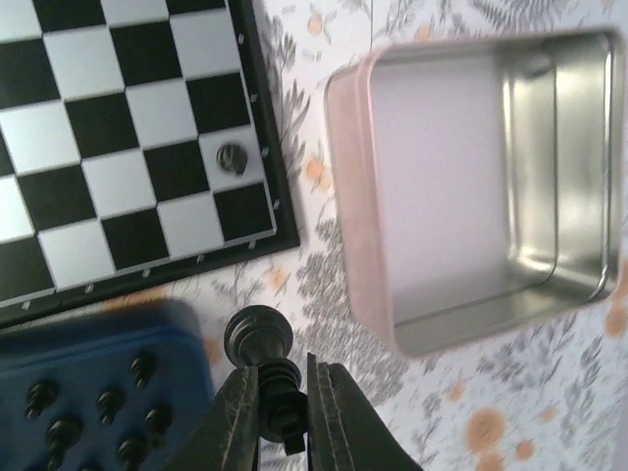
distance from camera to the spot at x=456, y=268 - 332 mm
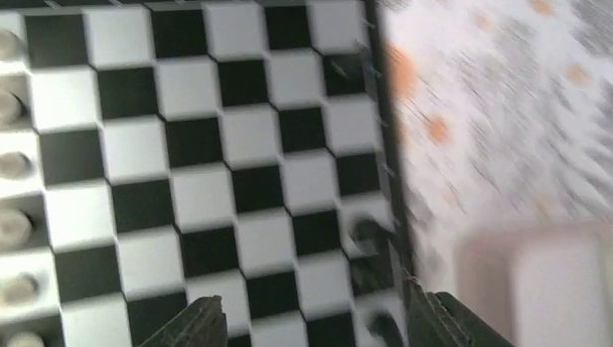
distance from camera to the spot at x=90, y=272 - 236 mm
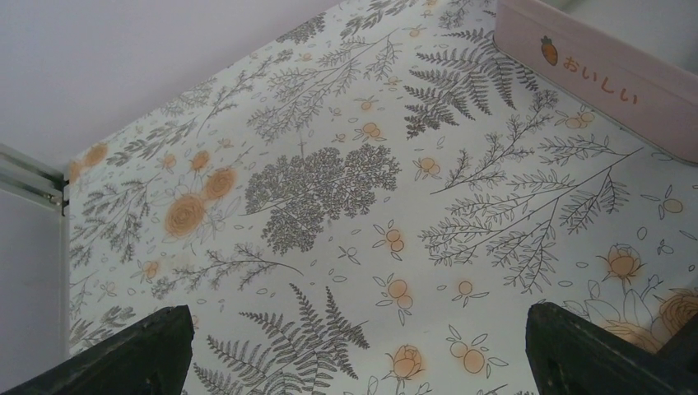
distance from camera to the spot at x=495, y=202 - 241 mm
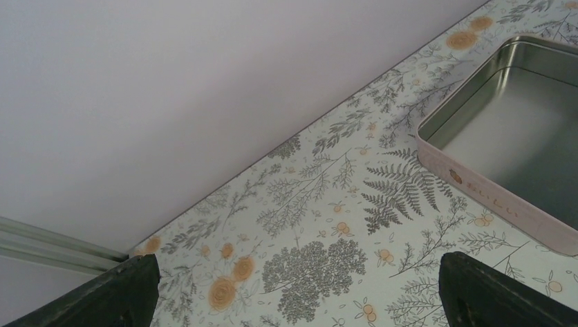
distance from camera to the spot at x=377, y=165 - 392 mm
